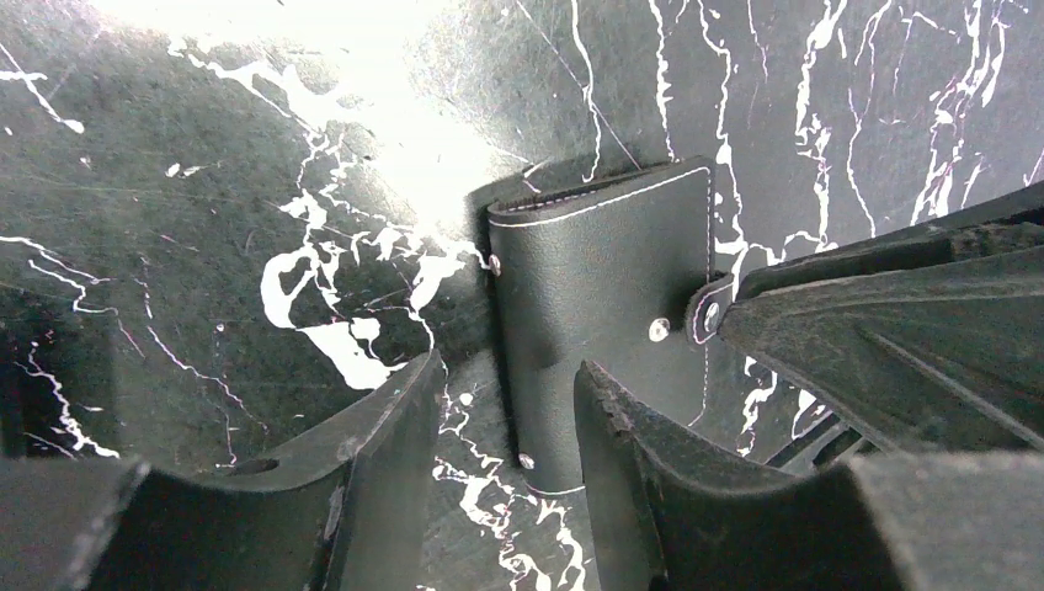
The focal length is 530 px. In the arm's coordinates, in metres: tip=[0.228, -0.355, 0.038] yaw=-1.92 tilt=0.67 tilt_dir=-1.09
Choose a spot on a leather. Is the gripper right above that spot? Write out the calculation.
Leather: pixel (603, 245)
Going straight down, the gripper lands at: (473, 335)
Offset right in the image ≈ 0.037 m
Offset up in the image ≈ 0.027 m
Image right, in the arm's axes = (cos(yaw), sin(yaw)) = (cos(-1.92), sin(-1.92)) = (-0.342, -0.940)
Image up, in the arm's axes = (-sin(yaw), cos(yaw)) = (0.940, -0.342)
Move = offset right × image right + offset up × image up = 0.037 × (-0.342, -0.940) + 0.027 × (0.940, -0.342) = (0.013, -0.044) m
Goal = tip + move = (0.228, -0.355) + (0.013, -0.044) = (0.241, -0.399) m
Distance to move = √(0.013² + (-0.044)²) = 0.046 m
Lined up (within 0.02 m)? 0.046 ≥ 0.02, so no
